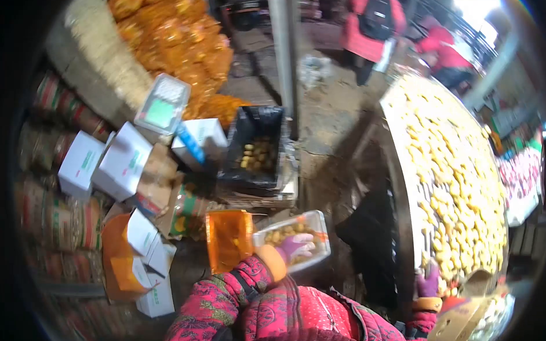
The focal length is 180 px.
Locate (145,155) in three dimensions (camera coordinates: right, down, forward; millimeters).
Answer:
(-846, -103, 959)

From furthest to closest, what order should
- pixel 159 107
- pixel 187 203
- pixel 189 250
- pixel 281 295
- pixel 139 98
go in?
1. pixel 189 250
2. pixel 187 203
3. pixel 139 98
4. pixel 159 107
5. pixel 281 295

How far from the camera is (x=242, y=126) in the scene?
0.902 metres

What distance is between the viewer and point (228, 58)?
6.003 feet

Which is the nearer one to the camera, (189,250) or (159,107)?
(159,107)

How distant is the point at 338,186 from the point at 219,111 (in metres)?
1.130

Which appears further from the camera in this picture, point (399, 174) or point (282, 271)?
point (399, 174)

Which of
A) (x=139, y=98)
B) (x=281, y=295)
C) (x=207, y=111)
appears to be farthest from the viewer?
(x=207, y=111)

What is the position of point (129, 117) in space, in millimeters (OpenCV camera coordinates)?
(-920, -339, 825)

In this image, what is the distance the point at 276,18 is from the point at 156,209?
131.9cm

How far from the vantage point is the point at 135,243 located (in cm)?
89.3

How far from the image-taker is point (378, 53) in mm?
1273

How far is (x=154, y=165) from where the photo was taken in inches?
41.75

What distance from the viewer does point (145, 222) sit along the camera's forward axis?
976 mm

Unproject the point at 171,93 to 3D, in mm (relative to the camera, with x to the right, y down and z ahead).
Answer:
(-376, -282, 533)

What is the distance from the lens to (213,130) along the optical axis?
1149 millimetres

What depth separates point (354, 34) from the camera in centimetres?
109.3

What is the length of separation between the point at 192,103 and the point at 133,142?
2.586 feet

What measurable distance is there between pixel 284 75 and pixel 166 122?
0.654 m

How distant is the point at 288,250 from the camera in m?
0.430

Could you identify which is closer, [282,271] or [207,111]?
[282,271]

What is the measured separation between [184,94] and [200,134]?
52.5cm

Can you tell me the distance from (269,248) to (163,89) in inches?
24.75
